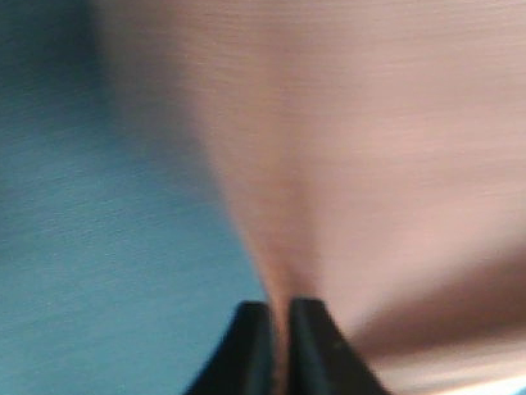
The approach-axis offset between the TCP and the towel located at [408, 94] is 48 mm.
The lateral move that lines the hand up with the towel located at [408, 94] is 32 mm to the right.
Per the wrist feed, pointing the jaws at the towel located at [408, 94] needs a move up.
